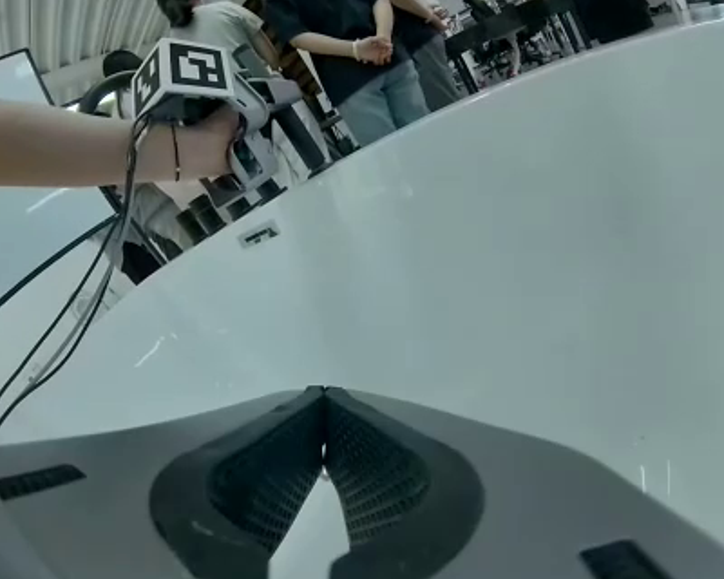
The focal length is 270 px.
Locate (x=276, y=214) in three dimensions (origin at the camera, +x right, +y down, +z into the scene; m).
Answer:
(-0.130, -0.113, 0.389)

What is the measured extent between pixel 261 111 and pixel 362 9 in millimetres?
935

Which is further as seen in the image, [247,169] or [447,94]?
[447,94]

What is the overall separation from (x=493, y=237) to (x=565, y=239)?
0.072 metres

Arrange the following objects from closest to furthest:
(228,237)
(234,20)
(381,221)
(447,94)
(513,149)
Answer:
(513,149)
(381,221)
(228,237)
(234,20)
(447,94)

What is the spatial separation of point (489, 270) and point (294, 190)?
0.267 meters

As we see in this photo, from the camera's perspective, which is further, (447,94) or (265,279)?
(447,94)

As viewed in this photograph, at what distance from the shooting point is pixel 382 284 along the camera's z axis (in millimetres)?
358

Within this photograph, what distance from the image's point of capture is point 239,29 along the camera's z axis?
66.2cm

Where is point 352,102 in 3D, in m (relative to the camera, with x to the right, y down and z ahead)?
(-0.021, -0.668, 0.845)

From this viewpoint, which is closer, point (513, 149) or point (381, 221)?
point (513, 149)

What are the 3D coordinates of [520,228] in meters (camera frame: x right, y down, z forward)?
(0.158, -0.057, 0.252)

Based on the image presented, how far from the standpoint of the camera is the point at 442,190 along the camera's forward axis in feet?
0.886

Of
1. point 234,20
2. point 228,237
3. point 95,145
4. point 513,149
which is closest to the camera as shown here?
point 95,145

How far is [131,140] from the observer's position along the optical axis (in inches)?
6.32

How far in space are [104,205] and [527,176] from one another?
3.930 feet

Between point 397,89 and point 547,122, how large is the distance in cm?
89.1

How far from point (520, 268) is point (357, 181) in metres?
0.203

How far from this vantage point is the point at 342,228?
34.6 cm

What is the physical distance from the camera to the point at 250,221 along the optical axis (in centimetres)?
42.2

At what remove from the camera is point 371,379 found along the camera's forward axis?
45.0 cm

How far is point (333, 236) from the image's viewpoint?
35.8cm

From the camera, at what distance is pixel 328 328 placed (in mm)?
447
